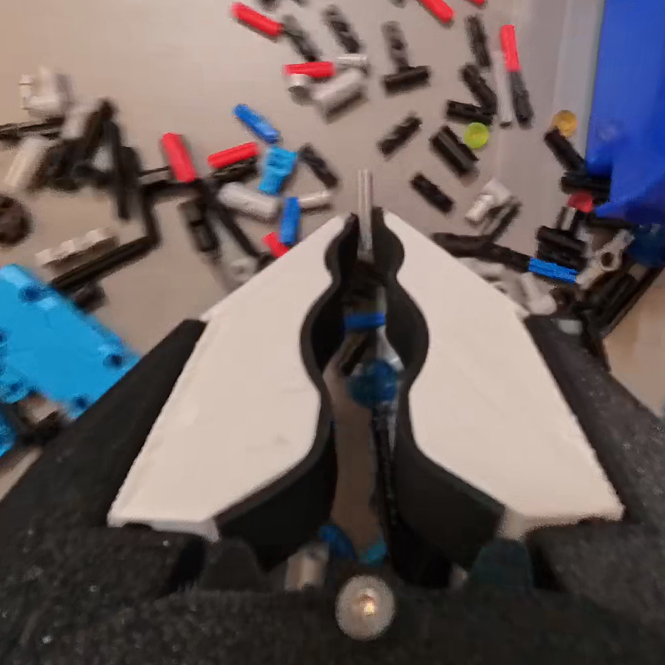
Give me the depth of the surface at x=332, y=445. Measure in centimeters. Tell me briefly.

From the viewpoint of this photo, the surface at x=332, y=445 is 7.9 cm away.

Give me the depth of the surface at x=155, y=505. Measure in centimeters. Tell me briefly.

From the viewpoint of this photo, the surface at x=155, y=505 is 7.0 cm away.

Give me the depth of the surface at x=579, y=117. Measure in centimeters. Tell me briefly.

From the viewpoint of this photo, the surface at x=579, y=117 is 16.4 cm away.

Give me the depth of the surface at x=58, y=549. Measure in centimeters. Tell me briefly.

From the viewpoint of this photo, the surface at x=58, y=549 is 6.6 cm away.

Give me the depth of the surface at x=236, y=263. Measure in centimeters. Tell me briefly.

From the viewpoint of this photo, the surface at x=236, y=263 is 16.5 cm away.

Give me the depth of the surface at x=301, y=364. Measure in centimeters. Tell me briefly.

From the viewpoint of this photo, the surface at x=301, y=364 is 8.6 cm away.

